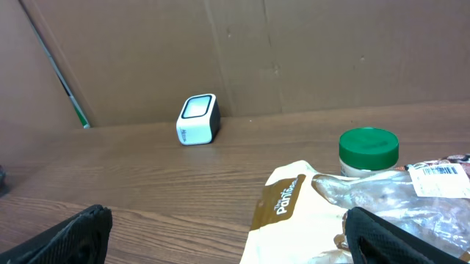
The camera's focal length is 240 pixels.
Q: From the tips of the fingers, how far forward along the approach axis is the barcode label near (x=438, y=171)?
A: Estimated 116 mm.
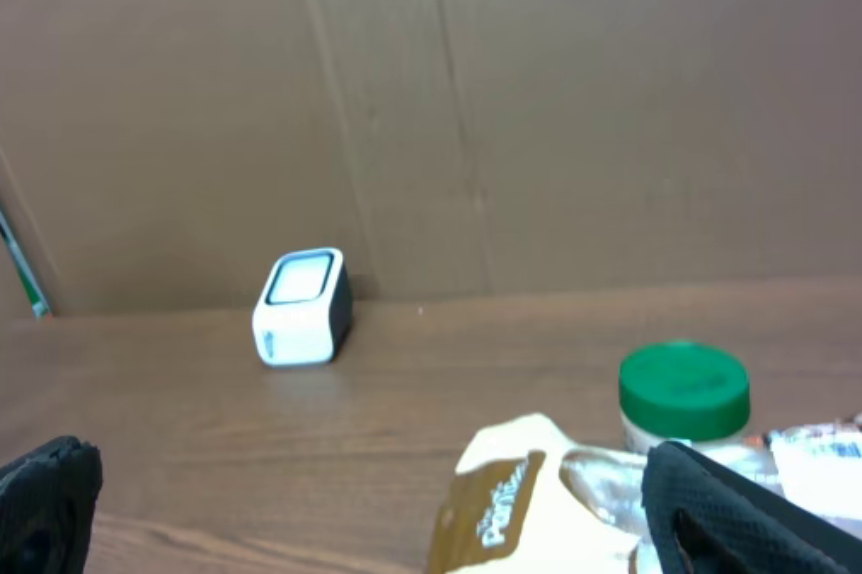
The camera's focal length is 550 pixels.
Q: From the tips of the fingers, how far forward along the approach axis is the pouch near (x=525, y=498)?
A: Estimated 121 mm.
